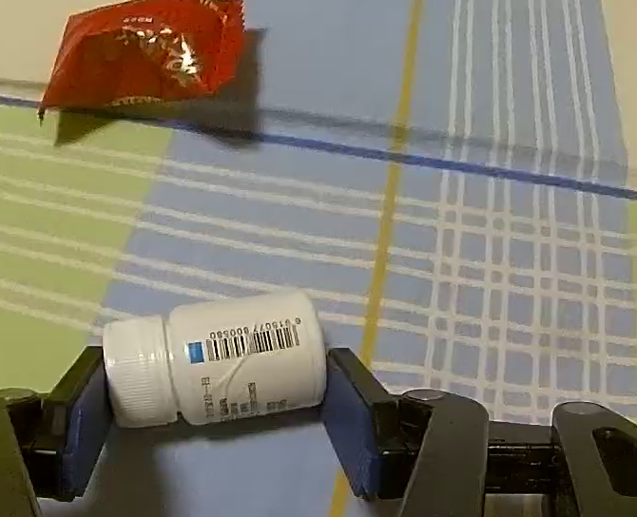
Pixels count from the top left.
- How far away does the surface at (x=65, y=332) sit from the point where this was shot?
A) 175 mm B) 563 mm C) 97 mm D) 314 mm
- A
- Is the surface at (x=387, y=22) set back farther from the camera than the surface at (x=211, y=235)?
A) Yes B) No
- A
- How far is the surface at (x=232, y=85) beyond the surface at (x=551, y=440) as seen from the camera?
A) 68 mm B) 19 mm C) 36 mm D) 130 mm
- D
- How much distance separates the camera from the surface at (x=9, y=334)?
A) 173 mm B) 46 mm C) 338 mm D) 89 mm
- A
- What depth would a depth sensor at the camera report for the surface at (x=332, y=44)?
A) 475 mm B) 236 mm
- B
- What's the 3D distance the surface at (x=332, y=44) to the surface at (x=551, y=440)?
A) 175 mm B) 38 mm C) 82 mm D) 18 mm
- A
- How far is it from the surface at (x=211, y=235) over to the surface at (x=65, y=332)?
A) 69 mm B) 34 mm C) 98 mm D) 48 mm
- D
